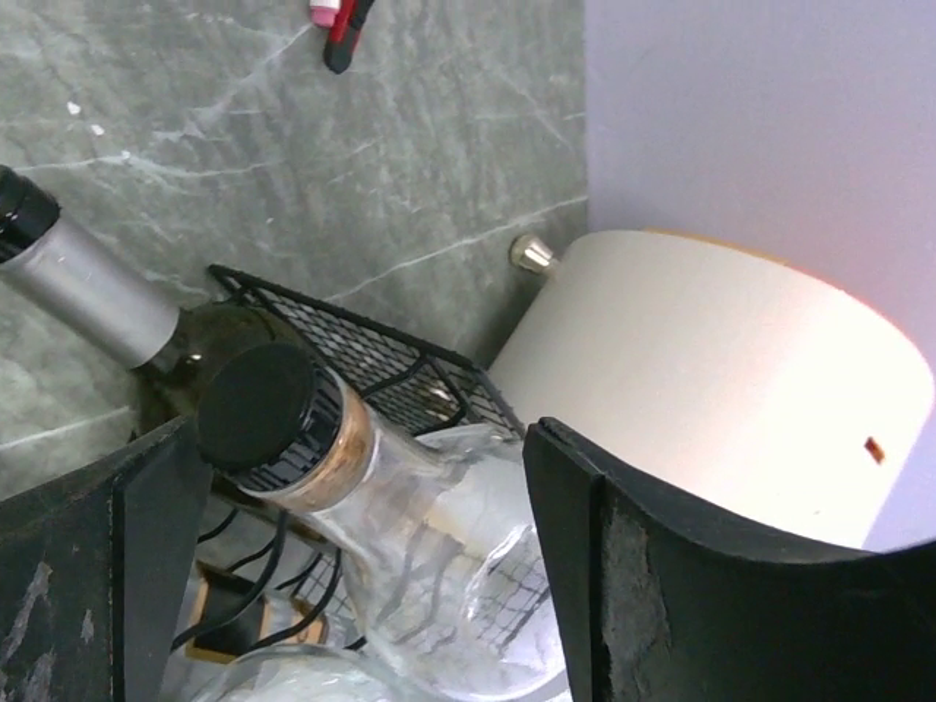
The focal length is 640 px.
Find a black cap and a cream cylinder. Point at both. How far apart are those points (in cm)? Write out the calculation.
Black cap: pixel (271, 398), depth ≈ 11.8 cm
Cream cylinder: pixel (698, 354), depth ≈ 32.4 cm
Gap in the image plane ≈ 17.9 cm
Depth gap = 32.4 - 11.8 = 20.6 cm
Total distance = sqrt(gap in the image plane^2 + depth gap^2) = sqrt(17.9^2 + 20.6^2) = 27.3 cm
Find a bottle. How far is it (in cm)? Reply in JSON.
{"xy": [470, 614], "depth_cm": 19.7}
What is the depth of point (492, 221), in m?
0.430
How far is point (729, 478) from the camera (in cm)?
29.7
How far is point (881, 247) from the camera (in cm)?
39.6
